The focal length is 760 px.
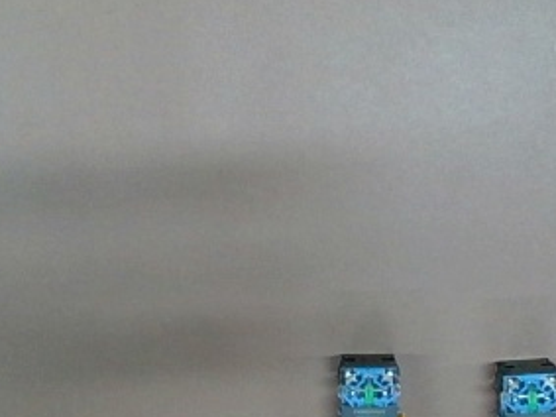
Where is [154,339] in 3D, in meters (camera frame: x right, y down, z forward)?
(-0.073, 0.079, 0.461)

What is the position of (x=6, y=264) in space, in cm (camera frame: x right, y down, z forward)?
(-15.9, 3.4, 46.3)

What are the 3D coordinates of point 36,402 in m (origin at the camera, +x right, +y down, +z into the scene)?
(-0.147, 0.119, 0.472)

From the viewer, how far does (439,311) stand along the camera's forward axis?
0.443 m

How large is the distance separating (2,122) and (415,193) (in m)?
0.239

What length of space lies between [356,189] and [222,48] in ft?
0.355

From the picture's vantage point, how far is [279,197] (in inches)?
17.47

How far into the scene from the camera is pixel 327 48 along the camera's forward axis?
16.95 inches

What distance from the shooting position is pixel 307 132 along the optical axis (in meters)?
0.438

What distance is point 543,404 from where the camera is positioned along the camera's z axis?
1.364 feet

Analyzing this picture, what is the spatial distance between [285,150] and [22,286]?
0.579 feet

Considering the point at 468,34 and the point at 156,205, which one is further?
the point at 156,205

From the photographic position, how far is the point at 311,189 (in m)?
0.441

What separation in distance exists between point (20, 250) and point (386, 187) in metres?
0.217

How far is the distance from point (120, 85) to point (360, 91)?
13.5cm

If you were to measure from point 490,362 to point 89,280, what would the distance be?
0.244 m

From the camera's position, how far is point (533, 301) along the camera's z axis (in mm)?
436

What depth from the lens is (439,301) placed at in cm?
44.2

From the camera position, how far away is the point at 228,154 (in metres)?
0.443

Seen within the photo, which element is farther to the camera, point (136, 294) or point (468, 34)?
point (136, 294)

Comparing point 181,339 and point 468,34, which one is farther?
point 181,339
